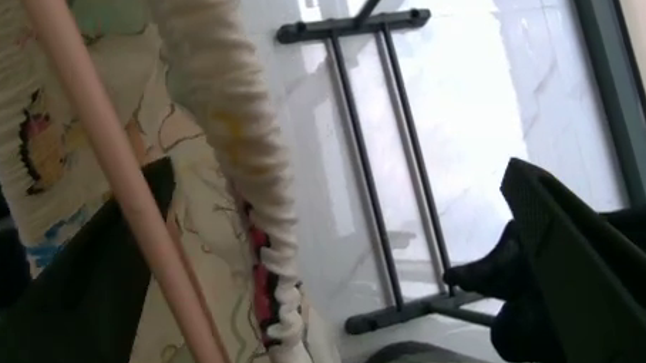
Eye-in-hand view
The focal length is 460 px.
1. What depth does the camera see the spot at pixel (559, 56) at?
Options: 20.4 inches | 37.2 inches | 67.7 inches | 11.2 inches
37.2 inches
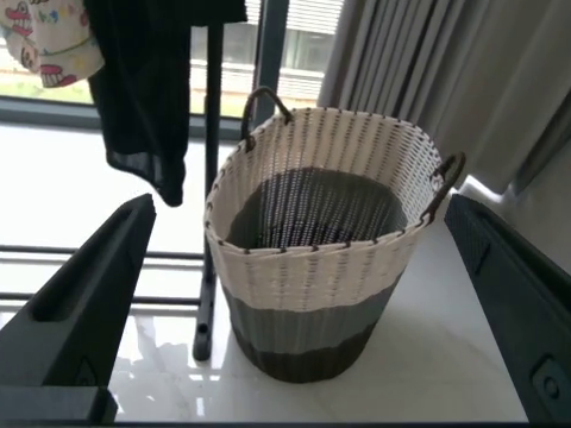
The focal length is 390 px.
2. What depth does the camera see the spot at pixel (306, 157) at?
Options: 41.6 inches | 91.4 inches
41.6 inches
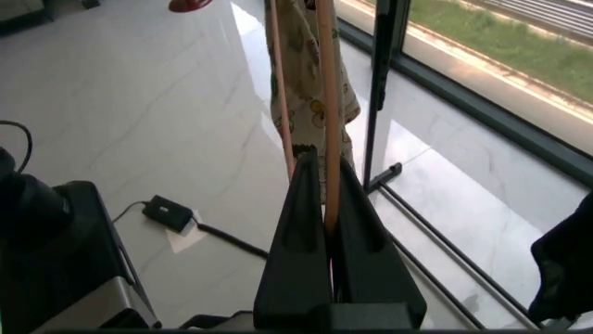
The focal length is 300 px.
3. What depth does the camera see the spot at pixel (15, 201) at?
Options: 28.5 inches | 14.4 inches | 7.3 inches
14.4 inches
